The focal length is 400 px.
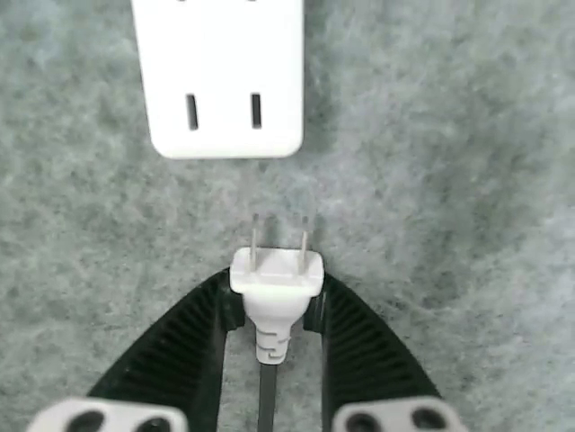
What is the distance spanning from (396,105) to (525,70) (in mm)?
30

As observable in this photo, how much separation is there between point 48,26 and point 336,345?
0.314 feet

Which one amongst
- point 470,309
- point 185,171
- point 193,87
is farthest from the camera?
point 470,309

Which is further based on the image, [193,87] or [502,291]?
[502,291]

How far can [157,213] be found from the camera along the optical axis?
4.29 inches

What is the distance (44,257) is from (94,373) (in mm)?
45

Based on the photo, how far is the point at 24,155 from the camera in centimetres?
10.1

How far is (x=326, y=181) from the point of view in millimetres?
106

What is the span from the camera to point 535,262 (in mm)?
119

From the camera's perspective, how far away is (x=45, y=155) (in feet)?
0.331

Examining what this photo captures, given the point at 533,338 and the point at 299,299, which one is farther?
the point at 533,338

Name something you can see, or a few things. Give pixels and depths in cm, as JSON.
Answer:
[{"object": "white two-prong plug", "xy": [276, 265], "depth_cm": 10.7}, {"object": "white outlet block", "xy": [220, 81], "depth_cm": 7.5}, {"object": "grey table", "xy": [467, 180], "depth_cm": 10.7}]

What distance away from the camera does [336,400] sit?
0.079 meters

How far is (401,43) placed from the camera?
9.2 cm

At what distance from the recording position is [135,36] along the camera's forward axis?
90 millimetres

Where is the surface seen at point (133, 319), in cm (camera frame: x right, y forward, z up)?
(-5.0, 12.5, -3.1)

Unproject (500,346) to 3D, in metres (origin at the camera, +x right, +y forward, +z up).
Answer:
(0.067, 0.134, -0.043)

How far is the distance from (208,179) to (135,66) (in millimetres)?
31
